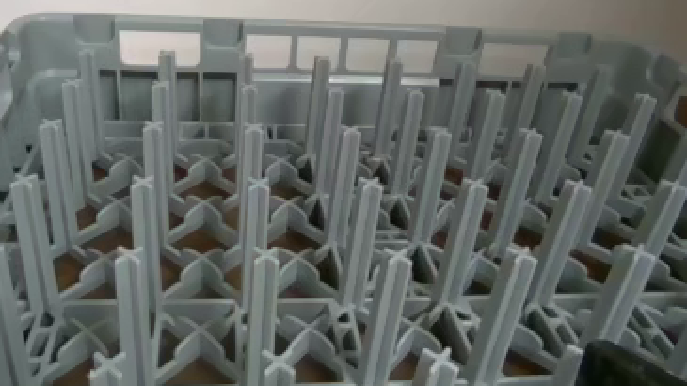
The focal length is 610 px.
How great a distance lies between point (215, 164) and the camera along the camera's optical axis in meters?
0.435

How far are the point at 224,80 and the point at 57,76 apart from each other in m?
0.127

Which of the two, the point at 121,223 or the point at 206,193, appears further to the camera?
the point at 206,193

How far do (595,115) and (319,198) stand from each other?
244 millimetres

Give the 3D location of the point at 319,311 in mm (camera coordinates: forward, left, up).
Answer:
(329, 14, -62)

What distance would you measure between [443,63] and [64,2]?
358 millimetres

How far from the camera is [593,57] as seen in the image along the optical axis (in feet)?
1.709

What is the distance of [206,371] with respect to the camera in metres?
0.295

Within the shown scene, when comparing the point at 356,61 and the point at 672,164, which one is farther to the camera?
the point at 356,61

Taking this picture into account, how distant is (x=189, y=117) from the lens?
478mm

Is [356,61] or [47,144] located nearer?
[47,144]

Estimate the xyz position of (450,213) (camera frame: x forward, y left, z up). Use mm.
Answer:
(413, -69, -13)

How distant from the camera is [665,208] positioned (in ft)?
1.280

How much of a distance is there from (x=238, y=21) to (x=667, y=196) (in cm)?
30.9

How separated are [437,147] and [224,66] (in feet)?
0.633

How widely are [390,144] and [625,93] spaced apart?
20.8 centimetres

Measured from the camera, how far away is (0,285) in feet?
0.736

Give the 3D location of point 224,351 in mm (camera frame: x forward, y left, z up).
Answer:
(305, 59, -78)

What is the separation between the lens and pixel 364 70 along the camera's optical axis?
0.490 metres

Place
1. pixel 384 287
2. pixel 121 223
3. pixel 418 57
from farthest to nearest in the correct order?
pixel 418 57, pixel 121 223, pixel 384 287

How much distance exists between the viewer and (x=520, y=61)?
0.533 meters

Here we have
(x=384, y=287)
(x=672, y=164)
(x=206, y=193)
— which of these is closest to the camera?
(x=384, y=287)

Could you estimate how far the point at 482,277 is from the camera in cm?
37.4
